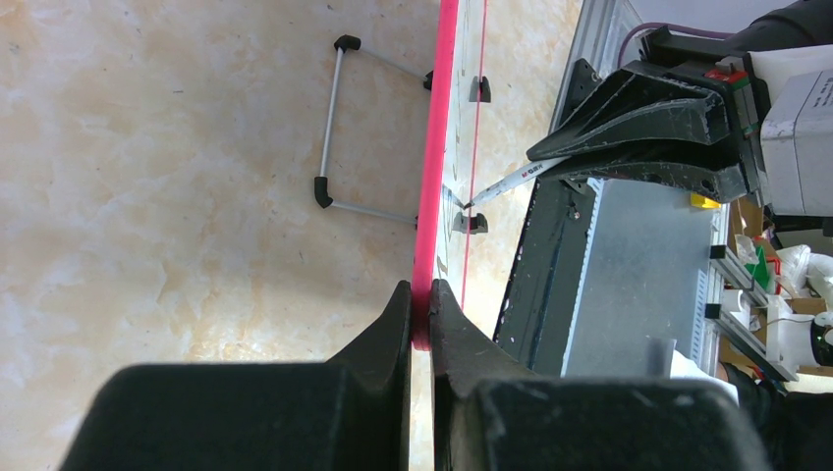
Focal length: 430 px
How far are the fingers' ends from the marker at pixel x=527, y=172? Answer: 168 millimeters
